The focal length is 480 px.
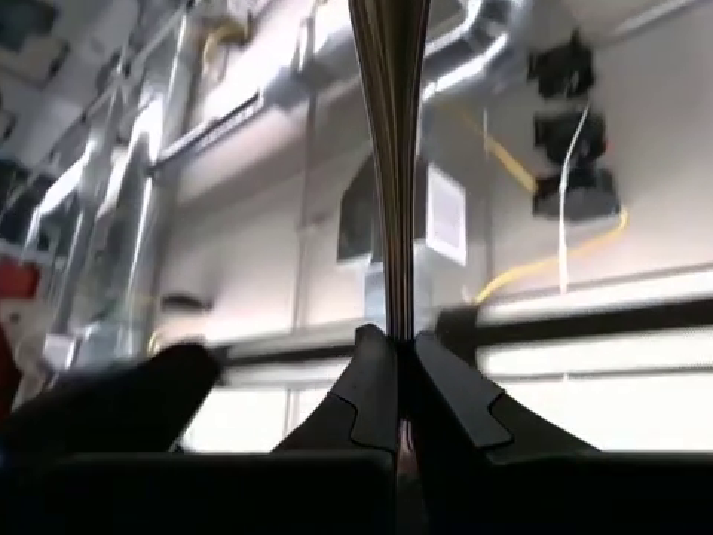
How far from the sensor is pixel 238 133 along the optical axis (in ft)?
9.539

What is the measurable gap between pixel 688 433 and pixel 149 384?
2.961 ft

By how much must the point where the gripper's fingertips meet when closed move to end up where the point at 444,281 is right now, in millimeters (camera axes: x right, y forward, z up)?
(231, 1208, -19)

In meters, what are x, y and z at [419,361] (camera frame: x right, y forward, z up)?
(0.011, 0.088, -0.017)

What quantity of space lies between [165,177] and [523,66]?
8.817 ft

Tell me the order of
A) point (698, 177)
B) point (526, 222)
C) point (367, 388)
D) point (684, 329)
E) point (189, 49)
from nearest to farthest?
point (367, 388), point (684, 329), point (698, 177), point (526, 222), point (189, 49)

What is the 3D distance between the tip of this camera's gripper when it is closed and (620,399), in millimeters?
869

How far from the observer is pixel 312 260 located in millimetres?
2195

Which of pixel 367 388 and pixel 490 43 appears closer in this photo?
pixel 367 388

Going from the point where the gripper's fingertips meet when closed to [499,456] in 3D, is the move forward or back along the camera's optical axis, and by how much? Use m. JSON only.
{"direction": "back", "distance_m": 0.053}

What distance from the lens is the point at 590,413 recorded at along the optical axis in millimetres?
853

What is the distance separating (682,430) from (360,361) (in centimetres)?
89.4

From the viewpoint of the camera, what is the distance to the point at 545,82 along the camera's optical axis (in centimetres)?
130.6

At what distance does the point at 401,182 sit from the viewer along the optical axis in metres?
0.094

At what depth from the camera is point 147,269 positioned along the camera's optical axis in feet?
10.764

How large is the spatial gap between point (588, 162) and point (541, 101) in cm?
24.7

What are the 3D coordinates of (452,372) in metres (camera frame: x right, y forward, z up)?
(0.017, 0.084, -0.018)

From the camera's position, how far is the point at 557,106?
4.160ft

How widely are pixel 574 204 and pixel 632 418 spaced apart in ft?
1.798

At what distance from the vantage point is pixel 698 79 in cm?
104.5

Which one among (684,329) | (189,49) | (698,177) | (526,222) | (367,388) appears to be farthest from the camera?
(189,49)

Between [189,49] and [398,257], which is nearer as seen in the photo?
[398,257]

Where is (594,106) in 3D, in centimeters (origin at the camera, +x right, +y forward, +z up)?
(59.2, 119.6, 40.1)

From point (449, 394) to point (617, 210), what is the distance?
1.189 metres

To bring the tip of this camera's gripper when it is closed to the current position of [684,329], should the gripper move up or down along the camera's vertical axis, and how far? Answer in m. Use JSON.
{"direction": "down", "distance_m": 0.073}

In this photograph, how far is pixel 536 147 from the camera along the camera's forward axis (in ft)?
4.208
